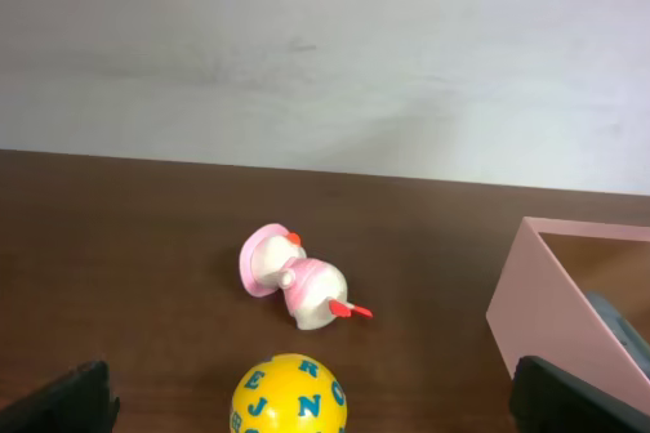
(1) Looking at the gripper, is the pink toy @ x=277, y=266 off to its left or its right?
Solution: Left.
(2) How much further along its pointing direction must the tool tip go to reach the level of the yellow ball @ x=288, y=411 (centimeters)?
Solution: 8.7 centimeters.
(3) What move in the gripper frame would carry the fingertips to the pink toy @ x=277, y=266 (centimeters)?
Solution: Left by 3.3 centimeters, then down by 10.6 centimeters, then forward by 23.1 centimeters.
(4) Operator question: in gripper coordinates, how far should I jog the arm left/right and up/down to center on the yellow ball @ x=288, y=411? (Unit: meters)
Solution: Left by 0.015 meters, then down by 0.111 meters.
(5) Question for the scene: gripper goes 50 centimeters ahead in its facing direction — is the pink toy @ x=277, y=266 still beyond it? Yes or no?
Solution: No.
